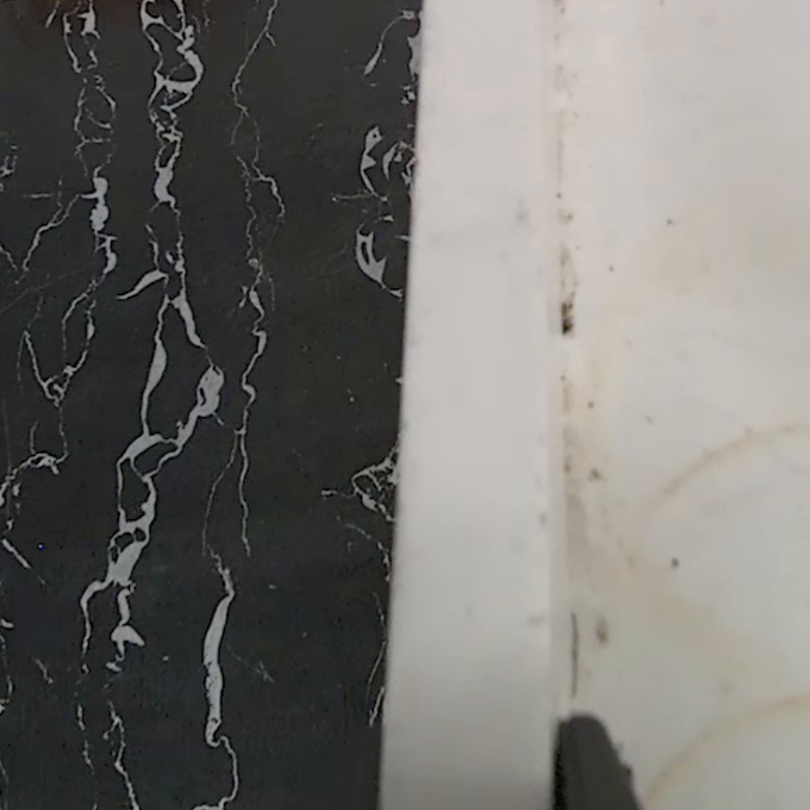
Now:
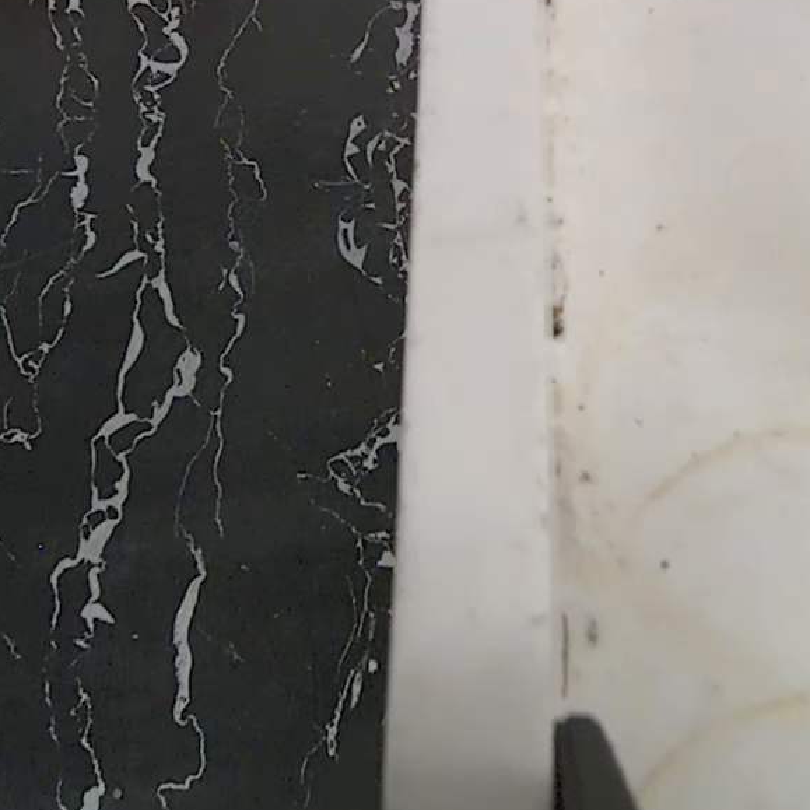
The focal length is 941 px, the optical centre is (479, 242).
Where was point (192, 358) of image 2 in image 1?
[215, 377]
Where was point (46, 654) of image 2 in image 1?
[78, 677]
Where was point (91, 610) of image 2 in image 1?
[121, 633]
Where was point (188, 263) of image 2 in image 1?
[208, 282]
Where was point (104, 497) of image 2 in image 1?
[131, 519]
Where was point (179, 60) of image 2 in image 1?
[194, 79]
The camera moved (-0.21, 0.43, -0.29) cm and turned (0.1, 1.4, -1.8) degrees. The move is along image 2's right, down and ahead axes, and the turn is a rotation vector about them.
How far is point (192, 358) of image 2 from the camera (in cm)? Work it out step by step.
Same point in image 1: (215, 377)
Lens distortion: small, but non-square pixels can throw off triangulation
Estimated depth ≈ 40.9 cm
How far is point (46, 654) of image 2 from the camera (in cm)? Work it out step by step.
Same point in image 1: (78, 677)
Lens distortion: small, but non-square pixels can throw off triangulation
Estimated depth ≈ 36.0 cm
